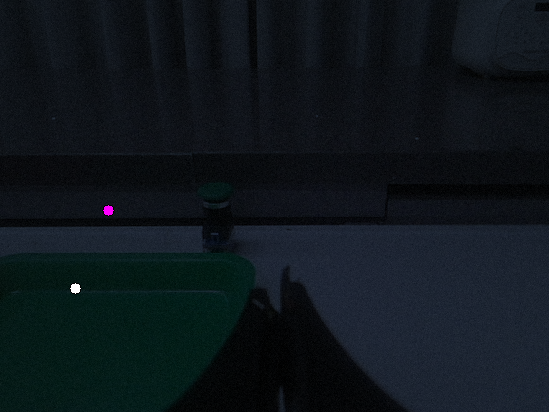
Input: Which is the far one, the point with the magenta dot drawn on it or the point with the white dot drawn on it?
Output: the point with the magenta dot drawn on it
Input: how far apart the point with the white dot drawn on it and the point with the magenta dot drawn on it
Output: 14.6 cm
